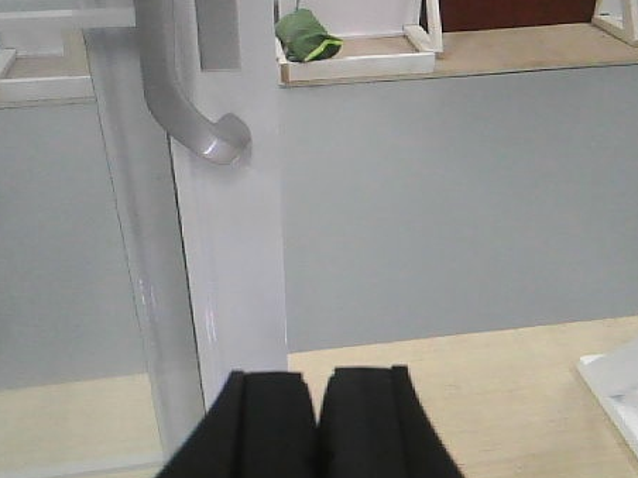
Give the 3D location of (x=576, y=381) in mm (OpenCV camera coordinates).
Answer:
(493, 273, 1335)

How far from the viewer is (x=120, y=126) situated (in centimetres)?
48.3

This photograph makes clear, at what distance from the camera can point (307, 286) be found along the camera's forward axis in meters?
1.678

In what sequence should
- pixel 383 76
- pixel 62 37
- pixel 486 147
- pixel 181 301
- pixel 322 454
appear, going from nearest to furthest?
pixel 322 454
pixel 62 37
pixel 181 301
pixel 486 147
pixel 383 76

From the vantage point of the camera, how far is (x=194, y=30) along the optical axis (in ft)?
1.505

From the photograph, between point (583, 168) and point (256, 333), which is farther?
point (583, 168)

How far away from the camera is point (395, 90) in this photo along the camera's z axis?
2756 millimetres

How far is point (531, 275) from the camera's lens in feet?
5.580

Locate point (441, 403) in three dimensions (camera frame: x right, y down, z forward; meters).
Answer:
(0.229, 0.308, 1.298)

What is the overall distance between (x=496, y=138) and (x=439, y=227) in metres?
0.627

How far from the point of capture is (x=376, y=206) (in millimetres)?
2000

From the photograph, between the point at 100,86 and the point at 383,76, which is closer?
the point at 100,86

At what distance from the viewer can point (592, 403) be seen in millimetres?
1285

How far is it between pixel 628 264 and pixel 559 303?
10.57 inches

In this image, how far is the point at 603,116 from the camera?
2.503m

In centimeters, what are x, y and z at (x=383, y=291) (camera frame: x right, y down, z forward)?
(15.6, 12.5, 166.1)

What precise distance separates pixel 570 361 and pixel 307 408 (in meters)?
1.390

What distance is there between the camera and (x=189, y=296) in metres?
0.567

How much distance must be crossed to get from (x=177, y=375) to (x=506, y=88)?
242.8 centimetres

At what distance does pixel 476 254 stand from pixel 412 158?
1.856 ft

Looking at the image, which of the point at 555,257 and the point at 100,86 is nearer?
the point at 100,86

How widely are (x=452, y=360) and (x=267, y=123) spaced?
1.000 meters

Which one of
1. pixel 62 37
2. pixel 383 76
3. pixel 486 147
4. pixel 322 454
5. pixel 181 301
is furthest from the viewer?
pixel 383 76
